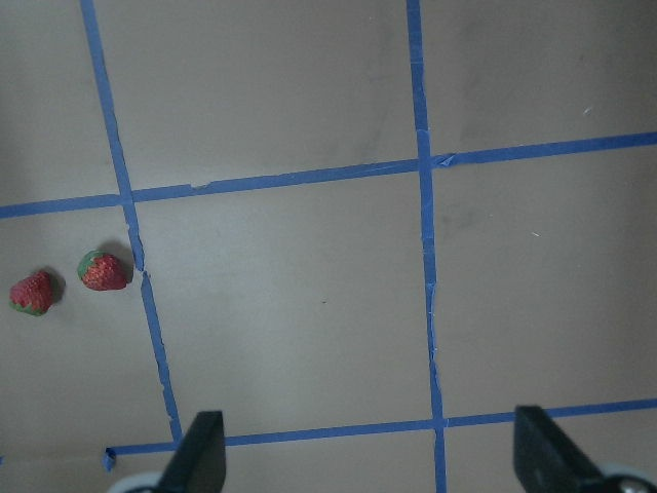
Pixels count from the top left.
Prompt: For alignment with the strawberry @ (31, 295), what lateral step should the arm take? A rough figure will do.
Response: 10 inches to the left, more or less.

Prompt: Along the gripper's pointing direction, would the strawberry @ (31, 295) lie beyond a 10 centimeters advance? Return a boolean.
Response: True

